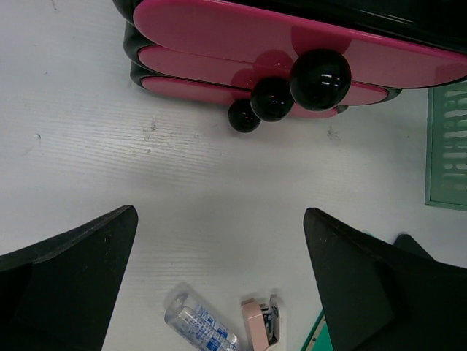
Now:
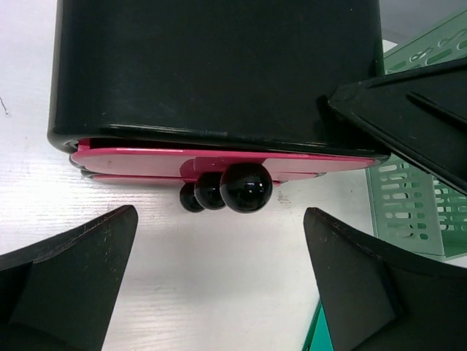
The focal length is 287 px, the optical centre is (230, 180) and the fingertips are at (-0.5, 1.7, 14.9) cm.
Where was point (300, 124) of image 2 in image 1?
out of view
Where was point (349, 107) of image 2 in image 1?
out of view
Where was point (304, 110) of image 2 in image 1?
out of view
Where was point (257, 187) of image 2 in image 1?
[333, 80]
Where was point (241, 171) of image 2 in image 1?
[317, 58]
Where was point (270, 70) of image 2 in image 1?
out of view
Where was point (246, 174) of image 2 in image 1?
[323, 61]
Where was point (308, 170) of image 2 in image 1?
[382, 82]
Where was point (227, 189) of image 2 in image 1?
[297, 83]
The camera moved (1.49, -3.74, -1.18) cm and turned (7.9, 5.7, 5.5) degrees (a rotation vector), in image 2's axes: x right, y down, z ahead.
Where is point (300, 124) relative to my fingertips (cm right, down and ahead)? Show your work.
Match in image 1: out of view, so can't triangulate
Depth ≈ 14.3 cm
Right of the camera = (x - centre x) × depth / focal length = (300 - 230) × 14.3 / 287 = 3.5 cm
Down from the camera = (y - centre y) × depth / focal length = (124 - 180) × 14.3 / 287 = -2.8 cm
From the fingertips = (right, down, depth) - fingertips = (3.5, -2.8, 14.3) - (-0.5, 1.7, 14.9) = (4.0, -4.5, -0.6) cm
Between the fingers? no
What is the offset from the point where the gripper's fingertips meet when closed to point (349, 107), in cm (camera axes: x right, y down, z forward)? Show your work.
Match in image 1: out of view, so can't triangulate
Depth ≈ 14.0 cm
Right of the camera = (x - centre x) × depth / focal length = (349 - 230) × 14.0 / 287 = 5.8 cm
Down from the camera = (y - centre y) × depth / focal length = (107 - 180) × 14.0 / 287 = -3.6 cm
From the fingertips = (right, down, depth) - fingertips = (5.8, -3.6, 14.0) - (-0.5, 1.7, 14.9) = (6.3, -5.3, -0.9) cm
Between the fingers? no
